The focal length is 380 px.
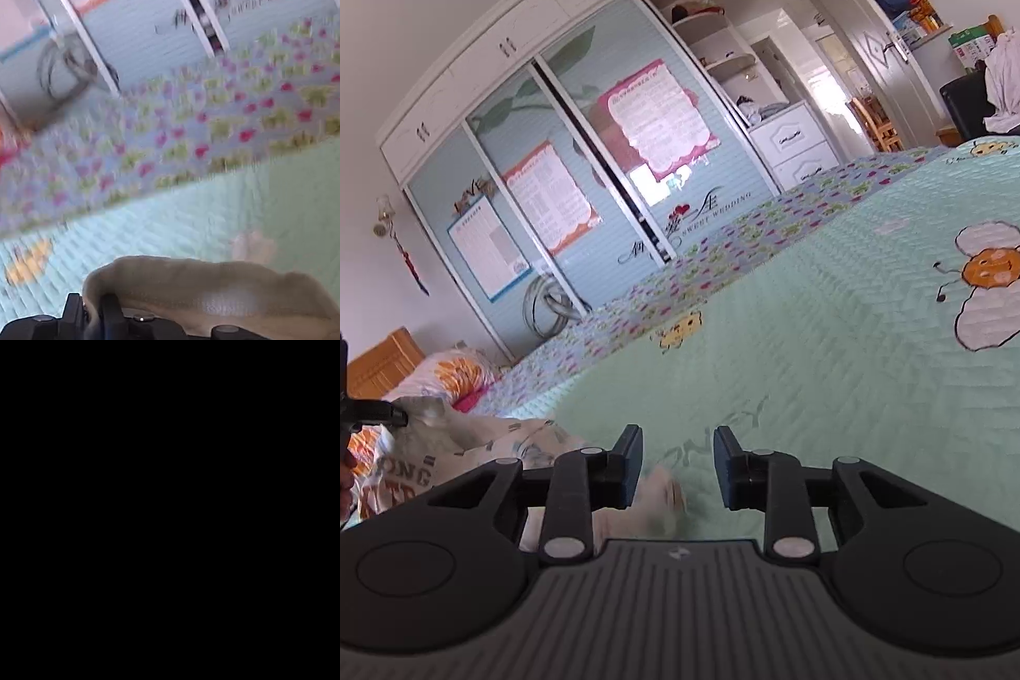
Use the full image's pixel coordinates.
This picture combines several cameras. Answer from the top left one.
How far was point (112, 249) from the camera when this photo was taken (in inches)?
18.07

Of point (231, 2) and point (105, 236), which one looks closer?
point (105, 236)

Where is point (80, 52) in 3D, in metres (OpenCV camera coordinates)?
(-0.472, -0.663, 2.007)

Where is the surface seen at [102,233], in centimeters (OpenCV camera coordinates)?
(-9.0, 8.6, 50.4)

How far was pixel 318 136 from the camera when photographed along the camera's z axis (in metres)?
0.494

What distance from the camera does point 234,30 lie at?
73.42 inches

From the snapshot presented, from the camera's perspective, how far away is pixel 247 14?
181.3cm

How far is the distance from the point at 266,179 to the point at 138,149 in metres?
0.335

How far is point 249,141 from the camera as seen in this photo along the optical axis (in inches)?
22.38

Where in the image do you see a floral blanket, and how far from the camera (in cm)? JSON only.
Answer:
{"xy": [276, 85], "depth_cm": 71.0}

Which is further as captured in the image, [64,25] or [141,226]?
[64,25]

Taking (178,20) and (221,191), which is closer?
(221,191)

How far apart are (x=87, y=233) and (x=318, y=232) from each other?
317 mm

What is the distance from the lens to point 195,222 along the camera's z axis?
1.435 feet

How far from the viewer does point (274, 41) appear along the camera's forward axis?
966mm

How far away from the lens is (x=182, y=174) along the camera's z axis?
1.886ft

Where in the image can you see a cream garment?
(261, 297)

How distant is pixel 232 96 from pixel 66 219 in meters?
0.413

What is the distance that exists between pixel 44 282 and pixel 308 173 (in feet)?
1.161
